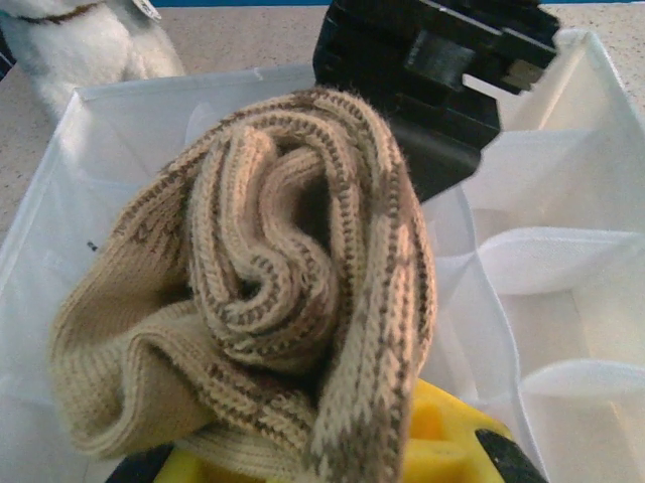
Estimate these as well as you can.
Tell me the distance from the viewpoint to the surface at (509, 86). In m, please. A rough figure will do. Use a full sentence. The distance between the lens and the surface at (509, 86) is 0.11m.
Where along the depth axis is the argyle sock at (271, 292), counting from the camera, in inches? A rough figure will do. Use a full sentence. Measured from the camera, the argyle sock at (271, 292) is 2in away.
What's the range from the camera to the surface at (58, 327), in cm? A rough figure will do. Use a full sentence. The distance from the camera to the surface at (58, 327) is 6cm.
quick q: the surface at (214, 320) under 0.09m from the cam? Yes.
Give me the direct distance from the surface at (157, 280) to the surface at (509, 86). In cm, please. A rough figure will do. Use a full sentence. The Euclidean distance from the surface at (157, 280) to the surface at (509, 86) measures 10cm.
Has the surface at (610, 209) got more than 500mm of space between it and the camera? No.
